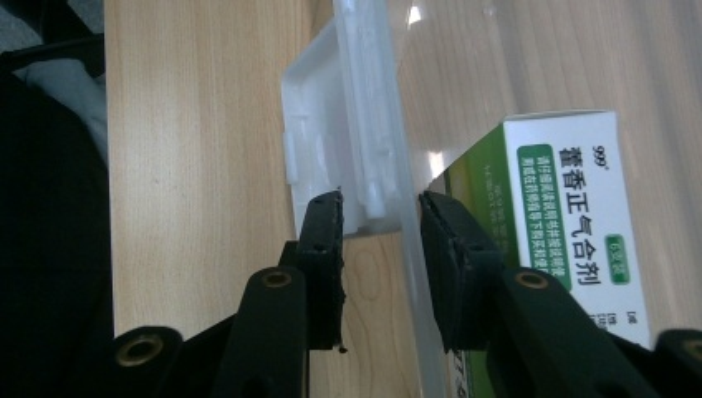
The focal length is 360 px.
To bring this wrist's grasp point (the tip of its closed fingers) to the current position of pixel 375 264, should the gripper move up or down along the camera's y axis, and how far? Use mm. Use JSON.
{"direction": "down", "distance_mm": 27}

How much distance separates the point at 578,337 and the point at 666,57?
0.212 metres

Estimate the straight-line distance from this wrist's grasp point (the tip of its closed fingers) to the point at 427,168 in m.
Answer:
0.084

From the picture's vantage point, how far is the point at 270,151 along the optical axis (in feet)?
0.631

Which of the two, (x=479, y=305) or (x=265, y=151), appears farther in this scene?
(x=265, y=151)

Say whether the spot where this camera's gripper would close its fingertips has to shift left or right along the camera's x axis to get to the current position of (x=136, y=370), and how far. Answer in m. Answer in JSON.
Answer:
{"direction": "left", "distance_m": 0.040}

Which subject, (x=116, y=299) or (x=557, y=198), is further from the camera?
(x=116, y=299)

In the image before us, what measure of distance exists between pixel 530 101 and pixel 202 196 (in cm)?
18.0

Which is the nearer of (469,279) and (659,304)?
(469,279)

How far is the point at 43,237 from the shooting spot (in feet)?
0.786

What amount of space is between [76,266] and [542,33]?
33.5 centimetres

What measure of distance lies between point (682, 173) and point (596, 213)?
0.144 metres

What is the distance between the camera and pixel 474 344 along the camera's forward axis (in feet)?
0.252

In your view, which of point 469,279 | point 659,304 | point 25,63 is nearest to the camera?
point 469,279

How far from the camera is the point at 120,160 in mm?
194

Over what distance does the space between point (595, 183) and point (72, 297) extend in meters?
0.314

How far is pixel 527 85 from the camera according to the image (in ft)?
0.625

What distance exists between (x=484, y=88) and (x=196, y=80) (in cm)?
15.7

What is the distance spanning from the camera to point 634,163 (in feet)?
0.599

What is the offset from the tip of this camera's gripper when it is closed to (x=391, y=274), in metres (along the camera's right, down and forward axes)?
(0.012, 0.031, 0.068)

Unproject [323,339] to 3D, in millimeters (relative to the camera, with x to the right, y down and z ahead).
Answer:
(-6, 31, 79)

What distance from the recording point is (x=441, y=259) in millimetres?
82

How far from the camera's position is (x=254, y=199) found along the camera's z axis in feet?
0.621

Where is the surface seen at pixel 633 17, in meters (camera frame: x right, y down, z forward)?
(0.153, -0.098, 0.193)

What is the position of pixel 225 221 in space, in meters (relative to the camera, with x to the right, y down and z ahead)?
(-0.065, 0.012, 0.188)

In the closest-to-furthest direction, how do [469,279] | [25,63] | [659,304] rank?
[469,279] → [659,304] → [25,63]

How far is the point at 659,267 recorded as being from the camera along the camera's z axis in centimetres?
17.5
